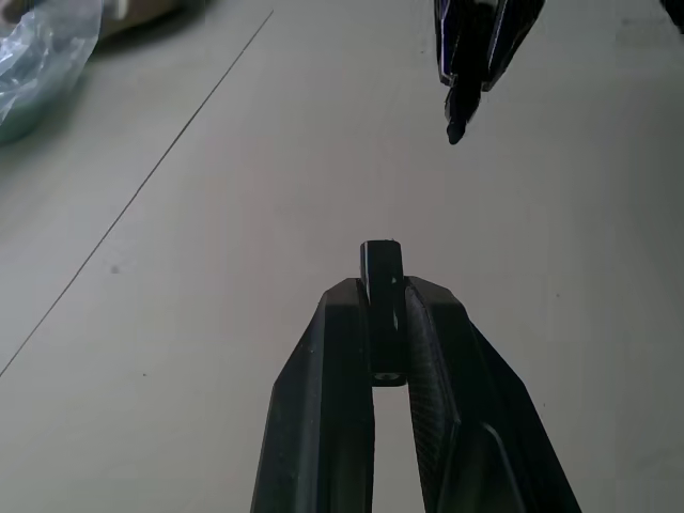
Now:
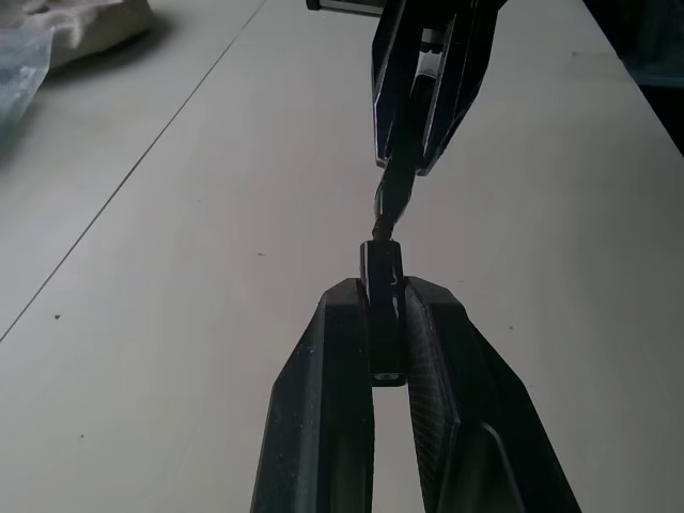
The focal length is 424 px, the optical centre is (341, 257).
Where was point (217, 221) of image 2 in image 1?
[259, 185]
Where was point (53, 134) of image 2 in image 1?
[102, 102]
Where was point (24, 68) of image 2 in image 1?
[74, 40]
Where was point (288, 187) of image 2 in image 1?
[327, 153]
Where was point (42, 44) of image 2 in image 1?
[92, 15]
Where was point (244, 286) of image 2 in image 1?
[286, 246]
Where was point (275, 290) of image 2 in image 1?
[316, 249]
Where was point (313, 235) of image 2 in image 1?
[353, 199]
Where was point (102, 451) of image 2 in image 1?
[157, 390]
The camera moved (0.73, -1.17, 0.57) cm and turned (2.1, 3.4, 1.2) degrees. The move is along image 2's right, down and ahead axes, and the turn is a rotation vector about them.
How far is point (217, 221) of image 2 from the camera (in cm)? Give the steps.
Same point in image 1: (259, 185)
Lens distortion: small
With the camera's turn undone = (259, 185) rotated by (-2.1, -3.4, -1.2) degrees = (232, 202)
Parallax in y = 202 − 221 = -19 px
Pixels from centre = 202 − 257 = -55 px
Depth = (focal length × move down − pixels from centre × move ahead) ÷ parallax = (424 × (-1.17) − (-55) × 0.57) ÷ (-19) = (-496.08 − (-31.35)) ÷ (-19) = -464.73 ÷ (-19) = 24.5 cm
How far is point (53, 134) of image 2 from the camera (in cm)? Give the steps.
Same point in image 1: (102, 102)
Lens distortion: small
With the camera's turn undone = (102, 102) rotated by (-2.1, -3.4, -1.2) degrees = (68, 120)
Parallax in x = 68 − 53 = 15 px
Pixels from centre = 68 − 341 = -273 px
Depth = (focal length × move right − pixels from centre × move ahead) ÷ parallax = (424 × 0.73 − (-273) × 0.57) ÷ 15 = (309.52 − (-155.61)) ÷ 15 = 465.13 ÷ 15 = 31.0 cm
